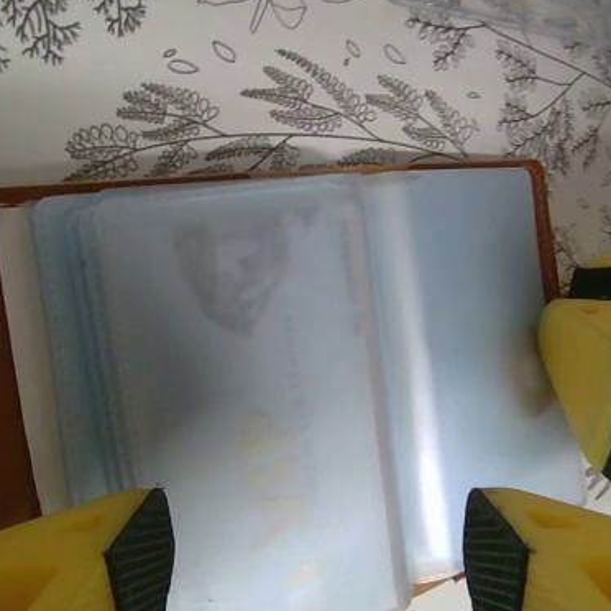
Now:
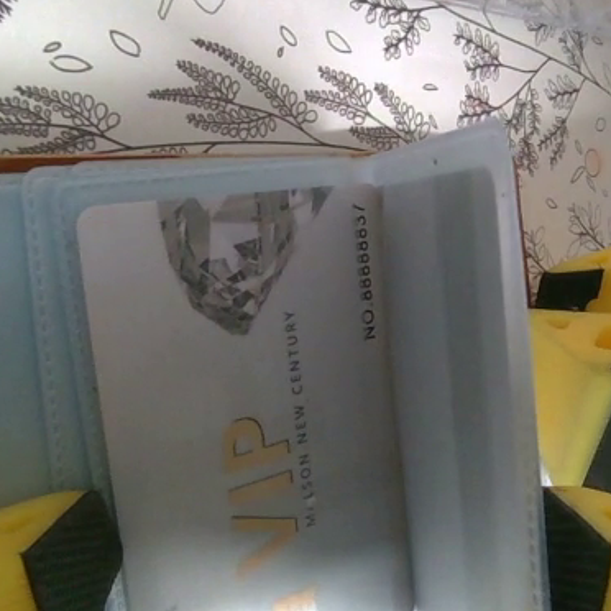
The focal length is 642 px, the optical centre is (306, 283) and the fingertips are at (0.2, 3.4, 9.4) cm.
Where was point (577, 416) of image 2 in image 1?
[606, 385]
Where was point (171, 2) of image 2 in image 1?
[260, 19]
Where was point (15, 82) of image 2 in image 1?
[141, 80]
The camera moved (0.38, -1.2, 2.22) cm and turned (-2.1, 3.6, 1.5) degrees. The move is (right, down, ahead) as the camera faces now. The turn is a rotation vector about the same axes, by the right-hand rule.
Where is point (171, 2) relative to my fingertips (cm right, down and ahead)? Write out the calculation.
In image 1: (260, 19)
Lens distortion: small
Without the rotation = (260, 19) rotated by (2.1, -3.6, -1.5) degrees = (211, -9)
Shift in x = 211 − 171 = 40 px
Pixels from centre = 211 − 306 = -95 px
Depth = (focal length × move right − pixels from centre × move ahead) ÷ shift = (642 × 0.38 − (-95) × 2.22) ÷ 40 = (243.96 − (-210.9)) ÷ 40 = 454.86 ÷ 40 = 11.4 cm
Right of the camera = (x − centre x) × depth ÷ focal length = (171 − 306) × 11.4 ÷ 642 = -2.4 cm
Down from the camera = (y − centre y) × depth ÷ focal length = (2 − 283) × 11.4 ÷ 642 = -5.0 cm
Offset = (right, down, depth) − fingertips = (-2.4, -5.0, 11.4) − (0.2, 3.4, 9.4) = (-2.6, -8.4, 2.0) cm
Would closing now pinch that exact spot? no
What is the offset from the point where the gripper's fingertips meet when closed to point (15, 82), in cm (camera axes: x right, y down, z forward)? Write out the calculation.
In image 1: (141, 80)
Lens distortion: small
Without the rotation = (141, 80) rotated by (2.1, -3.6, -1.5) degrees = (89, 55)
Shift in x = 89 − 15 = 74 px
Pixels from centre = 89 − 306 = -217 px
Depth = (focal length × move right − pixels from centre × move ahead) ÷ shift = (642 × 0.38 − (-217) × 2.22) ÷ 74 = (243.96 − (-481.74)) ÷ 74 = 725.7 ÷ 74 = 9.8 cm
Right of the camera = (x − centre x) × depth ÷ focal length = (15 − 306) × 9.8 ÷ 642 = -4.4 cm
Down from the camera = (y − centre y) × depth ÷ focal length = (82 − 283) × 9.8 ÷ 642 = -3.1 cm
Offset = (right, down, depth) − fingertips = (-4.4, -3.1, 9.8) − (0.2, 3.4, 9.4) = (-4.6, -6.5, 0.4) cm
Would closing now pinch that exact spot? no
